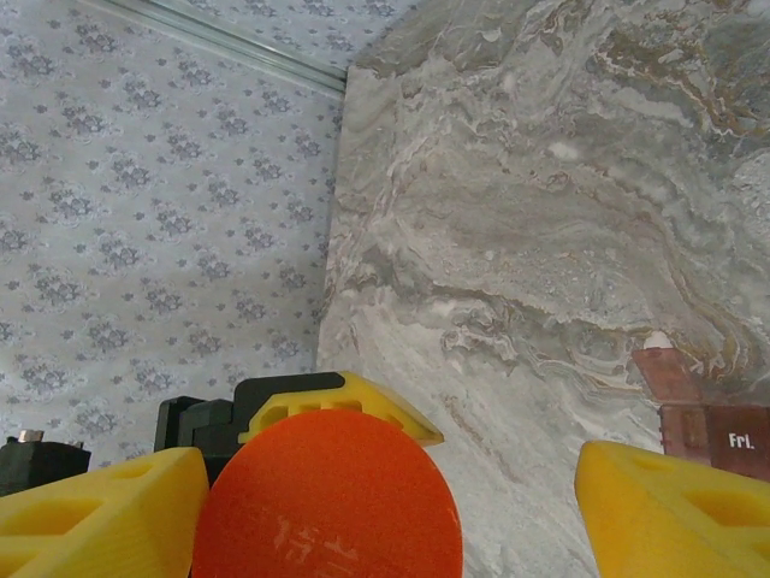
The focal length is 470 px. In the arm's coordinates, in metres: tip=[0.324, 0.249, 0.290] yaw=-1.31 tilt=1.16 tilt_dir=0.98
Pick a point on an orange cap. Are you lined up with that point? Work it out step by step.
Orange cap: pixel (327, 500)
Going straight down, the gripper lands at: (391, 467)
Error right in the image ≈ -0.006 m
Error up in the image ≈ -0.006 m
Image right, in the arm's axes = (cos(yaw), sin(yaw)) = (cos(-1.31), sin(-1.31)) = (0.258, -0.966)
Image up, in the arm's axes = (-sin(yaw), cos(yaw)) = (0.966, 0.258)
Move = error right × image right + error up × image up = -0.006 × (0.258, -0.966) + (-0.006) × (0.966, 0.258) = (-0.007, 0.004) m
New position = tip + move = (0.324, 0.249) + (-0.007, 0.004) = (0.317, 0.253) m
Distance to move = √((-0.007)² + 0.004²) = 0.008 m
Lined up (within 0.02 m)? 0.008 < 0.02, so yes
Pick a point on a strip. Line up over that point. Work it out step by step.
Strip: pixel (710, 422)
Going straight down, the gripper lands at: (391, 467)
Error right in the image ≈ -0.048 m, after correcting for the viewing angle (in raw pixels, the point is right of the landing spot)
Error up in the image ≈ 0.014 m
Image right, in the arm's axes = (cos(yaw), sin(yaw)) = (cos(-1.31), sin(-1.31)) = (0.258, -0.966)
Image up, in the arm's axes = (-sin(yaw), cos(yaw)) = (0.966, 0.258)
Move = error right × image right + error up × image up = -0.048 × (0.258, -0.966) + 0.014 × (0.966, 0.258) = (0.001, 0.050) m
New position = tip + move = (0.324, 0.249) + (0.001, 0.050) = (0.325, 0.299) m
Distance to move = √(0.001² + 0.050²) = 0.050 m
Lined up to begin with (within 0.02 m)? 0.050 ≥ 0.02, so no
